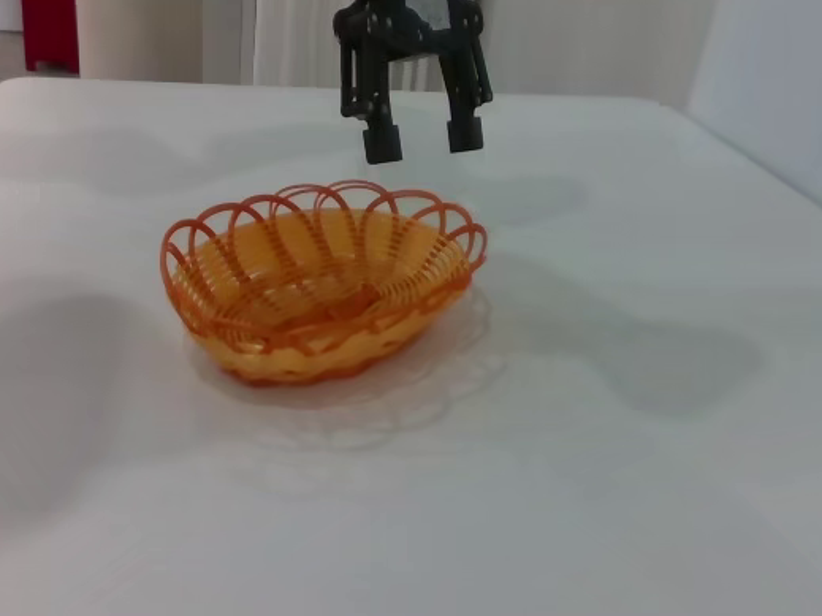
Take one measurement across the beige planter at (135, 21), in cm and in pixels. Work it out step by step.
Physical size ~ 32.2 cm
Edges: (78, 21), (201, 21)
Size in pixels = 201 - 78 = 123 px
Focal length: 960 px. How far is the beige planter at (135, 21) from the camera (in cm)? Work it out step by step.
Depth = focal length * physical size / size in pixels = 960 * 32.2 / 123 = 251.3 cm
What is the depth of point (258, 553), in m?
0.346
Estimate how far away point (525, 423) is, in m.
0.433
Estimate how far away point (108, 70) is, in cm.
256.0
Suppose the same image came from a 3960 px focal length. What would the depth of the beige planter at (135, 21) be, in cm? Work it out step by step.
Depth = focal length * physical size / size in pixels = 3960 * 32.2 / 123 = 1036.7 cm
